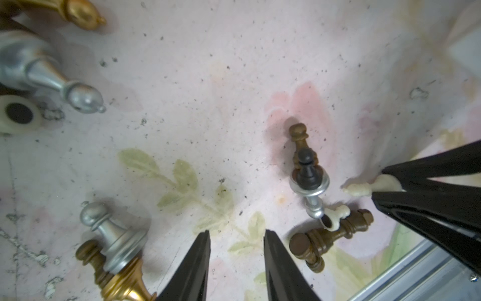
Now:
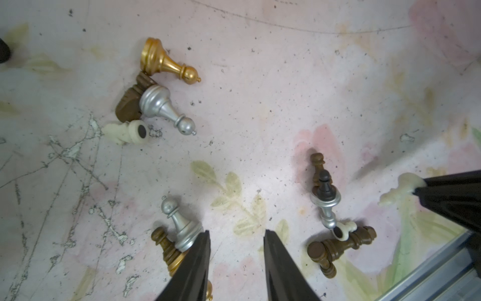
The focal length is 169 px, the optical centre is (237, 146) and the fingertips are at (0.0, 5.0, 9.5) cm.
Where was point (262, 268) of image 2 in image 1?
[237, 269]
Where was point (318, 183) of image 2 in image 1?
[298, 166]
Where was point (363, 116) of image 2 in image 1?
[362, 66]
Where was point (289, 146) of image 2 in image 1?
[259, 117]
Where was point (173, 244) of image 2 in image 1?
[103, 265]
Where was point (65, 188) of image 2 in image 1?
out of view
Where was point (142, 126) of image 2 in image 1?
[20, 105]
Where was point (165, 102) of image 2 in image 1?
[35, 60]
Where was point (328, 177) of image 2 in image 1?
[311, 158]
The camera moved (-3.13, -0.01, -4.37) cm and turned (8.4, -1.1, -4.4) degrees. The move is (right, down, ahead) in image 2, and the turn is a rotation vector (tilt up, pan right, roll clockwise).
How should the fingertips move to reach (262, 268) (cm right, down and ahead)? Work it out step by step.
In image 1: (237, 269)
Lens distortion: small
Without the rotation = (237, 269) rotated by (-8.4, 1.1, 4.4) degrees = (229, 311)
Shift in y = 311 - 268 = 43 px
Pixels from centre = 311 - 146 = 165 px
Depth = (focal length * move down - pixels from centre * move ahead) / shift = (169 * (-0.01) - 165 * (-4.37)) / 43 = (-1.69 - (-721.05)) / 43 = 719.36 / 43 = 16.7 cm
Right of the camera ~ 2.5 cm
Down from the camera ~ 11.3 cm
Offset = (right, down, depth) - fingertips = (2.5, 11.3, 16.7) - (0.0, 5.0, 9.5) = (2.5, 6.3, 7.2) cm
Between the fingers? no
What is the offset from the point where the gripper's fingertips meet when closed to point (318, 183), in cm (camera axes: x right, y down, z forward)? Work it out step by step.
In image 1: (298, 166)
Lens distortion: small
Without the rotation = (298, 166) rotated by (-8.4, 1.1, 4.4) degrees = (301, 197)
Shift in x = 301 - 318 = -17 px
Pixels from centre = 301 - 237 = 64 px
Depth = (focal length * move right - pixels from centre * move ahead) / shift = (169 * (-3.13) - 64 * (-4.37)) / (-17) = (-528.97 - (-279.68)) / (-17) = -249.29 / (-17) = 14.7 cm
Right of the camera ~ 7.0 cm
Down from the camera ~ 3.0 cm
Offset = (right, down, depth) - fingertips = (7.0, 3.0, 14.7) - (0.0, 5.0, 9.5) = (7.0, -2.0, 5.2) cm
Between the fingers? no
